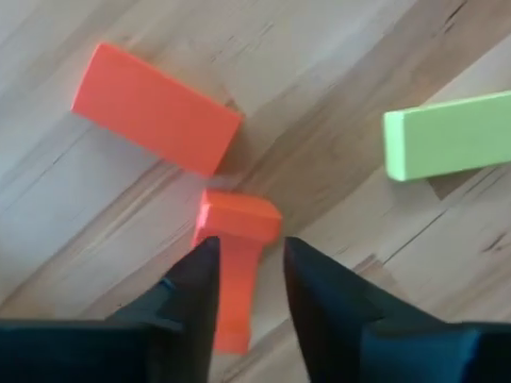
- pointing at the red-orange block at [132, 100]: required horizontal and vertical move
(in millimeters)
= left by 46, up by 44
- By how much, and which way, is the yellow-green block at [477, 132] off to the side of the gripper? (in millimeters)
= right by 94
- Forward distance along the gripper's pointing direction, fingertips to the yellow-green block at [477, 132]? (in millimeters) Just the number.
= 46
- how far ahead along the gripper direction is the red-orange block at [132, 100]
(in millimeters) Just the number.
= 38
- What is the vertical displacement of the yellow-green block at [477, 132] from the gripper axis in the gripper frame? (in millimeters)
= up by 31
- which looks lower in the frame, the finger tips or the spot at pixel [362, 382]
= the spot at pixel [362, 382]
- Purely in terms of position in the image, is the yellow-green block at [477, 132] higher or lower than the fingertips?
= higher
